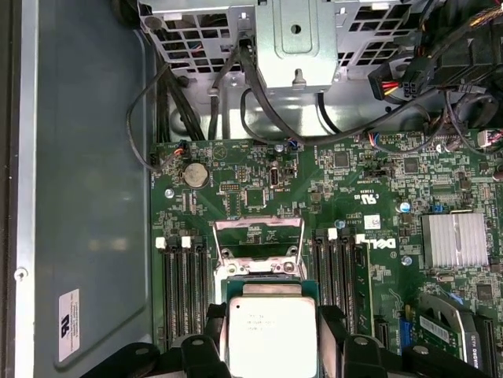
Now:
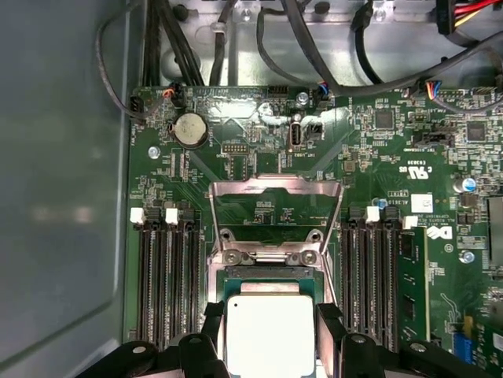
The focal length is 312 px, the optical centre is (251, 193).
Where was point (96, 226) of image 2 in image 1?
[132, 253]
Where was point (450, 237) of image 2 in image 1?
[394, 246]
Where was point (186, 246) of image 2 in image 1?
[197, 262]
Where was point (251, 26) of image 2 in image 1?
[238, 89]
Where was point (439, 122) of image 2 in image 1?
[383, 160]
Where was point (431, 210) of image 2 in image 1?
[379, 227]
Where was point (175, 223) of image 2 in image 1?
[189, 247]
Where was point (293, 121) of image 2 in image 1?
[272, 167]
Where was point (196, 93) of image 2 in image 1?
[198, 146]
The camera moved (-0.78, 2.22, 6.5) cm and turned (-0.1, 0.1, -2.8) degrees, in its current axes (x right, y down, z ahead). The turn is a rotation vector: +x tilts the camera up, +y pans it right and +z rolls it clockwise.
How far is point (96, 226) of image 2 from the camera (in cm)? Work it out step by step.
In image 1: (132, 253)
Lens distortion: small
With the camera's turn undone = (132, 253) rotated by (0.1, -0.1, 2.8) degrees = (129, 247)
Parallax in x = 129 - 96 = 33 px
Pixels from centre = 129 - 251 = -122 px
Depth = (focal length · move right - pixels from centre · move ahead) / parallax = (312 · (-0.78) - (-122) · 6.5) / 33 = (-243.36 - (-793)) / 33 = 549.64 / 33 = 16.7 cm
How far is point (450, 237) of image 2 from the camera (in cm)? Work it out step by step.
In image 1: (394, 246)
Lens distortion: small
With the camera's turn undone = (394, 246) rotated by (0.1, -0.1, 2.8) degrees = (391, 252)
Parallax in x = 391 - 450 = -59 px
Pixels from centre = 391 - 251 = 140 px
Depth = (focal length · move right - pixels from centre · move ahead) / parallax = (312 · (-0.78) - 140 · 6.5) / (-59) = (-243.36 - 910) / (-59) = -1153.36 / (-59) = 19.5 cm
